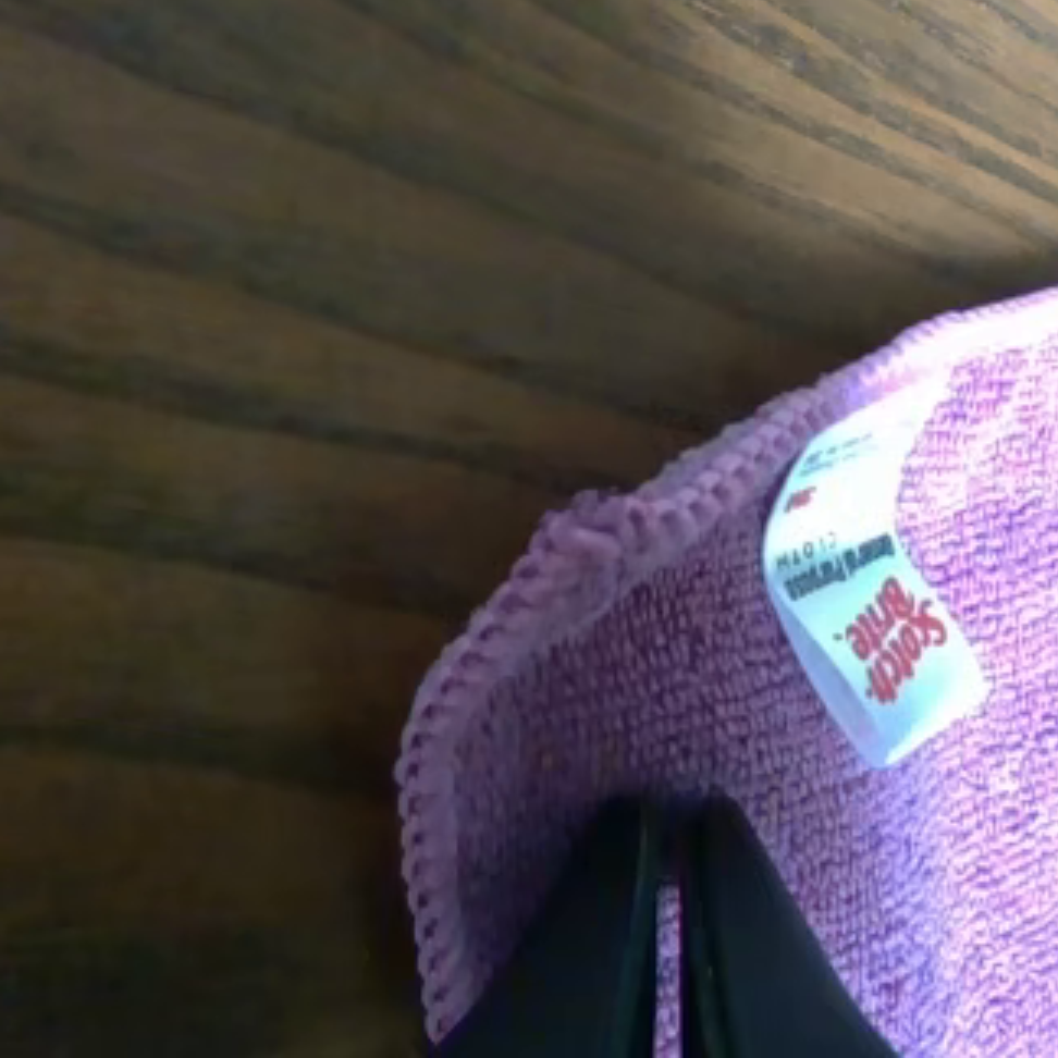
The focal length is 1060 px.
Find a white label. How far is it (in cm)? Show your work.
Location: (870, 628)
Edge pixels: (846, 420), (894, 759)
Apparent span = √((894 - 846)² + (759 - 420)²) = 342 px
Real span ≈ 3.6 cm
Distance from the camera = focal length × real span / apparent span = 1060 × 3.6 / 342 = 11.2 cm
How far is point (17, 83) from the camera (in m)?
0.070
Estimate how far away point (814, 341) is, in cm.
11.2
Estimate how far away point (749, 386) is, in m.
0.107
